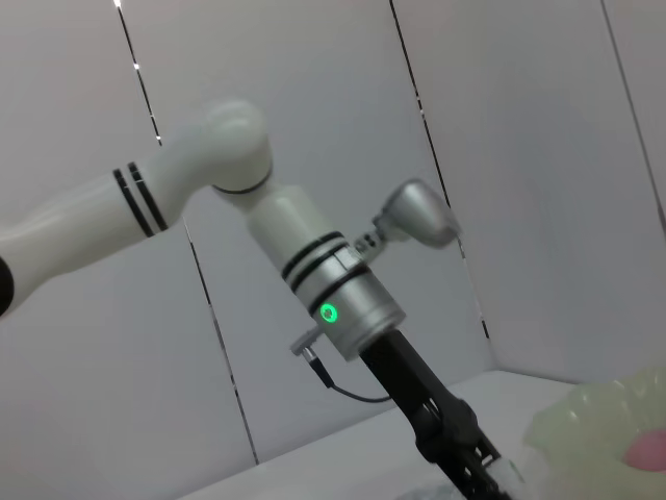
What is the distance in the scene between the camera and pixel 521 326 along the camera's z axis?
93.4cm

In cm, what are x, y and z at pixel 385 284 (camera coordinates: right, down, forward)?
(7.2, 5.2, 98.6)

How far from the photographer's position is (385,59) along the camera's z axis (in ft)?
3.29

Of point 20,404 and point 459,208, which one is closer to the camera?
point 20,404

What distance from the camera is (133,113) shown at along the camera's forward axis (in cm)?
88.1

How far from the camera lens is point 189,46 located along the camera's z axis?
0.91m

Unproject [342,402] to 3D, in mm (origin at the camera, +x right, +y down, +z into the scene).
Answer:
(4, 228, 951)

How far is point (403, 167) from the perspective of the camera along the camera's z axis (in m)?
1.00

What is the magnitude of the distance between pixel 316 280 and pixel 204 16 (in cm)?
57.5

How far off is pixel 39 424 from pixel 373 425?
17.63 inches

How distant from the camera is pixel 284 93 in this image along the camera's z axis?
0.95 m

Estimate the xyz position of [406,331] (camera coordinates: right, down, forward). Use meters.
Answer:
(0.104, 0.126, 0.990)

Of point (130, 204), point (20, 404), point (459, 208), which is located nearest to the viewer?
point (130, 204)

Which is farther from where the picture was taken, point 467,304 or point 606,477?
point 467,304

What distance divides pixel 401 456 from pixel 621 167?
0.42 m

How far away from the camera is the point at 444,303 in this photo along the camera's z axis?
1012 millimetres

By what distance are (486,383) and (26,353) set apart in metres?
0.65

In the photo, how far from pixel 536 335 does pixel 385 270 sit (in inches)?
9.53

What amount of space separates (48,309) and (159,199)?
0.43 m

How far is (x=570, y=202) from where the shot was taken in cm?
76.4

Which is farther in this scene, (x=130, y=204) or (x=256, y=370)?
(x=256, y=370)

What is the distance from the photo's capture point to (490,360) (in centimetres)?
102.8

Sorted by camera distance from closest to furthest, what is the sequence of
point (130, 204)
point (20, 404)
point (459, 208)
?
point (130, 204) < point (20, 404) < point (459, 208)
